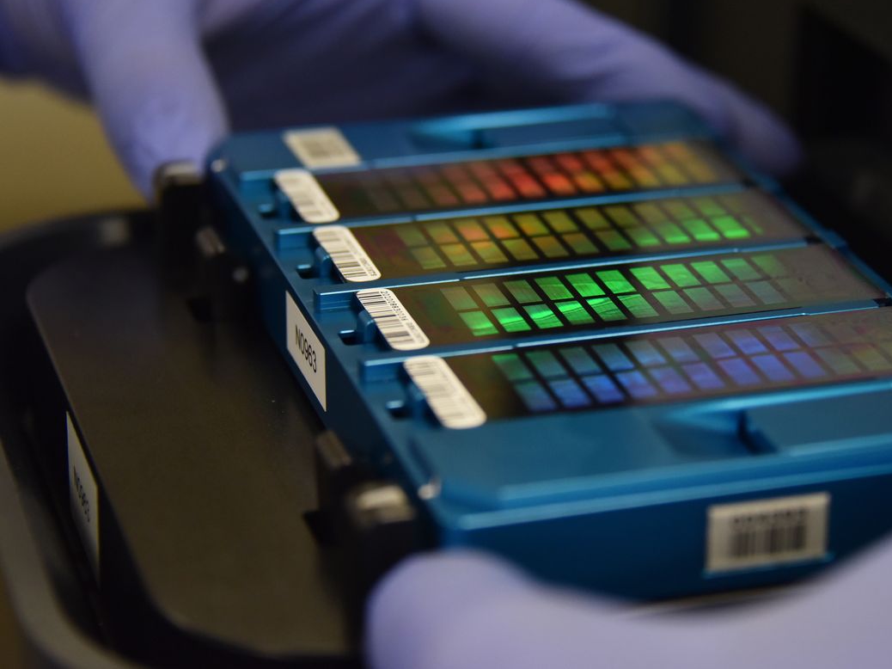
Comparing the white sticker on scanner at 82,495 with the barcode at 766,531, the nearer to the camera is the barcode.
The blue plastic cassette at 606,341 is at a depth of 25 centimeters.
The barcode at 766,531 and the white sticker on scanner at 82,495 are 9 centimeters apart.
